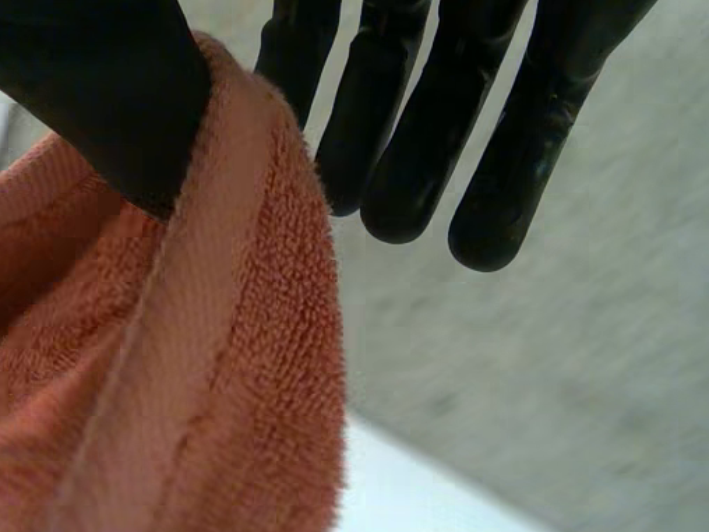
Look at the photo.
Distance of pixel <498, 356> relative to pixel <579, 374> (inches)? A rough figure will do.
~3 in
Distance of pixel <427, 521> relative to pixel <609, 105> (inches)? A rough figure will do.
~19 in
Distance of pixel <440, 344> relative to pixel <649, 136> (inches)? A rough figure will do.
~13 in
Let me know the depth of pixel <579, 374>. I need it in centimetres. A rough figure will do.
~63 cm
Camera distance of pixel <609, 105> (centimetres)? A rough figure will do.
~61 cm
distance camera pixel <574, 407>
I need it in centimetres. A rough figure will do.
~63 cm
